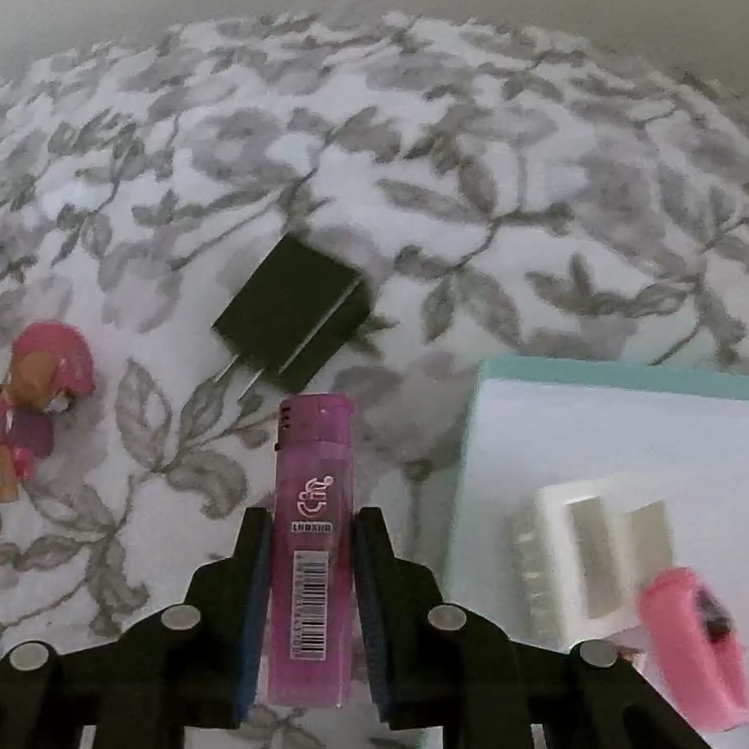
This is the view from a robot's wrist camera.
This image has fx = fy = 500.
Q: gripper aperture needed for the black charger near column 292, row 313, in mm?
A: It measures about 44 millimetres.
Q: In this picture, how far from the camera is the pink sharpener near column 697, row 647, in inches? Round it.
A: 4 inches from the camera.
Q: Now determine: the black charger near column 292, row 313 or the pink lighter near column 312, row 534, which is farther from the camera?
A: The black charger sits farther back.
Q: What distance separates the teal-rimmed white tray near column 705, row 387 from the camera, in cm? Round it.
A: Close to 14 centimetres.
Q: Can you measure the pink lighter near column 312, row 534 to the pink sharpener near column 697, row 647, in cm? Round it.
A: ~11 centimetres
